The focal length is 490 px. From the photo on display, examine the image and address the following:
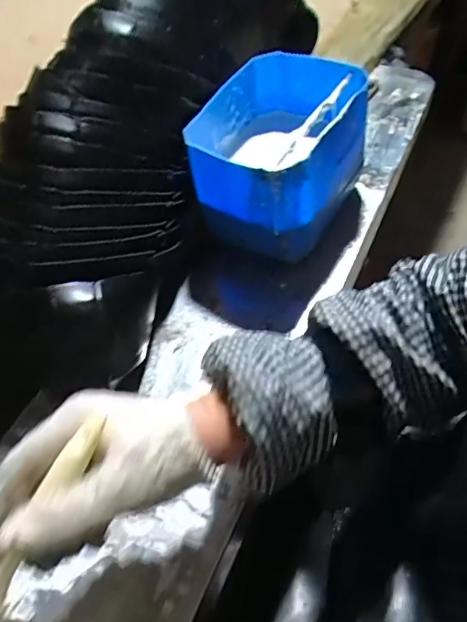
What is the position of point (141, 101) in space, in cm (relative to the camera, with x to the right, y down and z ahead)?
(-8.5, -19.5, 45.5)

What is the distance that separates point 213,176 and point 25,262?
183mm

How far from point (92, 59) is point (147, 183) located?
0.396ft

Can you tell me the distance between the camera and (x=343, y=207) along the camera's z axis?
545 millimetres

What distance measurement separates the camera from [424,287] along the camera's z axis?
330 mm

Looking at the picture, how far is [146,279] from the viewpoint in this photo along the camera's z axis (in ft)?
1.512

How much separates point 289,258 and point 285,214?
6.5 centimetres

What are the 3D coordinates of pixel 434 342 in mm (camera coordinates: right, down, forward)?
(135, 21, 329)

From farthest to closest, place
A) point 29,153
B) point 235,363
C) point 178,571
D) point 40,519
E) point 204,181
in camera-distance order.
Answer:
point 204,181, point 29,153, point 178,571, point 235,363, point 40,519

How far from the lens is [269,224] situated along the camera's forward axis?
47.3cm

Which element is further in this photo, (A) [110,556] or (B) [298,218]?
(B) [298,218]

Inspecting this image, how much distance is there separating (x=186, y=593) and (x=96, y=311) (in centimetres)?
22.2

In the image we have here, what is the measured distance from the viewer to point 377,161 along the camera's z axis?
2.022 feet

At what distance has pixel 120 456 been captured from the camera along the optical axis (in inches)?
10.11

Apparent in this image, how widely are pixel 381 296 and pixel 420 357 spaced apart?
51 millimetres

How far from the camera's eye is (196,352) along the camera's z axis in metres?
0.470

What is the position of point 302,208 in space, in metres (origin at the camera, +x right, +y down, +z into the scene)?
(0.064, -0.095, 0.453)

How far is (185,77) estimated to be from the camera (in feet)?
1.583

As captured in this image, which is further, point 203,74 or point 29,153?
point 203,74

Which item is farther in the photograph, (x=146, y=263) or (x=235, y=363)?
(x=146, y=263)

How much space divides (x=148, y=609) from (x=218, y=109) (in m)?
0.454

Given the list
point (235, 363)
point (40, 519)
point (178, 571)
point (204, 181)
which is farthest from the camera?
point (204, 181)

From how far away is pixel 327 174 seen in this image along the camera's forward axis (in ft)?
1.589
